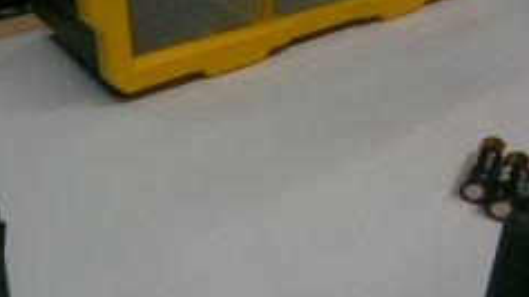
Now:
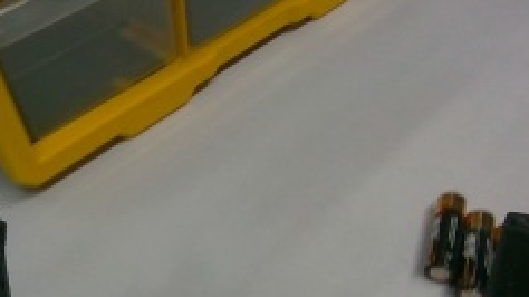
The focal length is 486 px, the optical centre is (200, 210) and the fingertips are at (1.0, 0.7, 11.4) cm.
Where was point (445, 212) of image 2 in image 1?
[484, 149]
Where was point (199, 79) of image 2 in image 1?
[275, 43]
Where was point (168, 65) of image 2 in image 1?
[251, 24]
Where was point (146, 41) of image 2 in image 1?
[234, 7]
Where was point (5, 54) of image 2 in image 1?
out of view
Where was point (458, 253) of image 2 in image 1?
[493, 176]
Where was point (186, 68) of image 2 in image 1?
[266, 28]
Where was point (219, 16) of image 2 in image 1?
[300, 0]
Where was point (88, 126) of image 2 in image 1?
[177, 53]
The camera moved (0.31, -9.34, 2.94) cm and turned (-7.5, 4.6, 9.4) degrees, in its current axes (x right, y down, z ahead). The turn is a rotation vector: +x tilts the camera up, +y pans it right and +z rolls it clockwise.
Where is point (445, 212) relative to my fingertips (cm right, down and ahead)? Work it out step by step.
In image 1: (484, 149)
Lens distortion: small
With the camera's turn undone = (484, 149) rotated by (7.5, -4.6, -9.4) degrees = (423, 45)
Parallax in y = 45 - 212 = -167 px
Pixels from centre = 45 - 210 = -165 px
Depth = (focal length * move down - pixels from centre * move ahead) / parallax = (486 * (-9.34) - (-165) * 2.94) / (-167) = (-4539.24 - (-485.1)) / (-167) = -4054.14 / (-167) = 24.3 cm
Right of the camera = (x - centre x) * depth / focal length = (445 - 200) * 24.3 / 486 = 12.2 cm
Down from the camera = (y - centre y) * depth / focal length = (212 - 210) * 24.3 / 486 = 0.1 cm
From the fingertips = (right, down, depth) - fingertips = (12.2, 0.1, 24.3) - (1.0, 0.7, 11.4) = (11.2, -0.6, 12.9) cm
Between the fingers? no
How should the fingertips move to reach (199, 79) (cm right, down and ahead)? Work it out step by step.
In image 1: (275, 43)
Lens distortion: small
With the camera's turn undone = (275, 43) rotated by (7.5, -4.6, -9.4) degrees = (204, -38)
Parallax in y = -38 - 79 = -117 px
Pixels from centre = -38 - 210 = -248 px
Depth = (focal length * move down - pixels from centre * move ahead) / parallax = (486 * (-9.34) - (-248) * 2.94) / (-117) = (-4539.24 - (-729.12)) / (-117) = -3810.12 / (-117) = 32.6 cm
Right of the camera = (x - centre x) * depth / focal length = (199 - 200) * 32.6 / 486 = -0.1 cm
Down from the camera = (y - centre y) * depth / focal length = (79 - 210) * 32.6 / 486 = -8.8 cm
From the fingertips = (right, down, depth) - fingertips = (-0.1, -8.8, 32.6) - (1.0, 0.7, 11.4) = (-1.1, -9.5, 21.2) cm
Between the fingers? no
